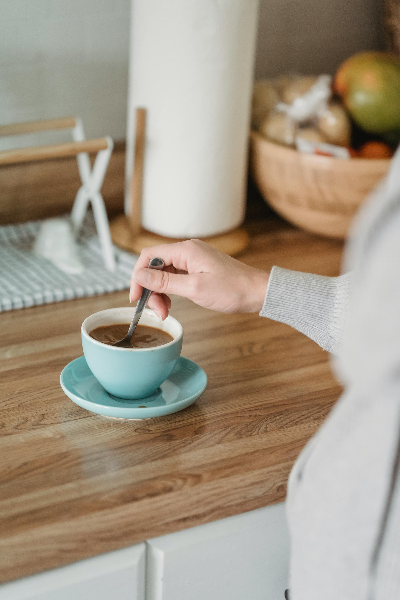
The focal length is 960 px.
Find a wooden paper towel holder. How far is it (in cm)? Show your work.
Position in the image: (147, 239)
Opposite edges: (131, 188), (233, 255)
Apparent size = sqrt((233 - 131)**2 + (255 - 188)**2) = 122 px
True size ~ 17.1 cm
Depth = focal length * true size / apparent size = 960 * 17.1 / 122 = 134.6 cm
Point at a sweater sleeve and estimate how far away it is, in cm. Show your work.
Position in the image: (309, 303)
Opposite edges: (268, 283), (343, 321)
Apparent size = sqrt((343 - 268)**2 + (321 - 283)**2) = 84 px
True size ~ 8.8 cm
Depth = focal length * true size / apparent size = 960 * 8.8 / 84 = 100.6 cm
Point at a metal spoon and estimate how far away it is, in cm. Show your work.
Position in the image: (140, 307)
Opposite edges: (123, 347), (159, 258)
Apparent size = sqrt((159 - 123)**2 + (347 - 258)**2) = 96 px
True size ~ 9.9 cm
Depth = focal length * true size / apparent size = 960 * 9.9 / 96 = 99.0 cm
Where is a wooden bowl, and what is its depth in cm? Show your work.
Position in the image: (313, 185)
Opposite edges: (250, 168), (364, 198)
Apparent size = sqrt((364 - 250)**2 + (198 - 168)**2) = 118 px
True size ~ 16.7 cm
Depth = focal length * true size / apparent size = 960 * 16.7 / 118 = 135.9 cm
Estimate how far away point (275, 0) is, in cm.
151.2
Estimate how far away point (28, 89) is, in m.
1.325
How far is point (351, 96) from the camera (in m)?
1.363
